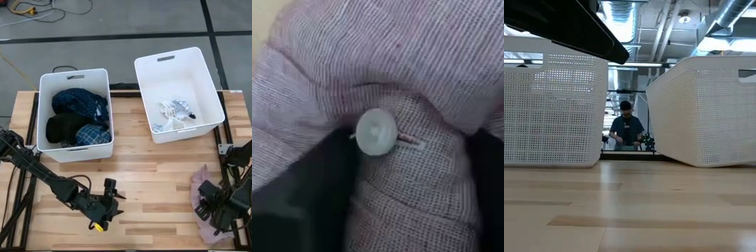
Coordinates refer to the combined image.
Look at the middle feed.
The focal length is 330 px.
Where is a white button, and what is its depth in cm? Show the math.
Position in the image: (374, 134)
Edge pixels: (360, 149), (393, 116)
Size in pixels = sqrt((393 - 360)^2 + (149 - 116)^2) = 47 px
Real size: about 1.2 cm
Distance from the camera = focal length * real size / size in pixels = 330 * 1.2 / 47 = 8.4 cm
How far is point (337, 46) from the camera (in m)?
0.084
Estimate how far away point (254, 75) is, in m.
0.097
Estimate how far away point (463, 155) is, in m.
0.092
